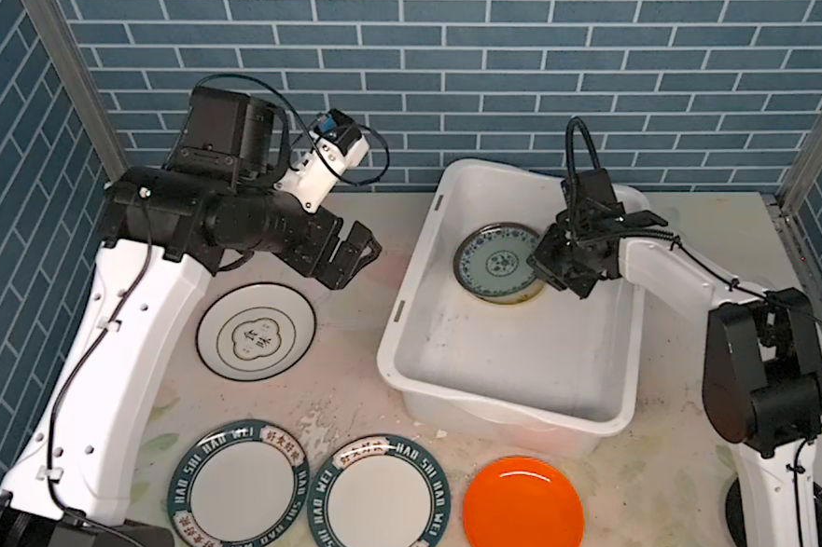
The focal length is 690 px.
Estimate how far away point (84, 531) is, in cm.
40.4
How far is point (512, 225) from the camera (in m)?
1.131
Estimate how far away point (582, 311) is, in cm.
105.8
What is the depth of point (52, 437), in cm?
42.2
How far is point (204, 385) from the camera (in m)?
0.998
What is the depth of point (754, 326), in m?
0.642
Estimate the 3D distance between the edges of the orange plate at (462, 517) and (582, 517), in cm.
15.3
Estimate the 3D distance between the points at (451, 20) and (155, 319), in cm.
70.8
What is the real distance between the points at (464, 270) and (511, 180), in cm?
16.3
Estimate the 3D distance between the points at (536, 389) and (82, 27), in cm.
84.9
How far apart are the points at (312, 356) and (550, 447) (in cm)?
37.1
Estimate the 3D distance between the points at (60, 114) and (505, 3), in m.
0.689
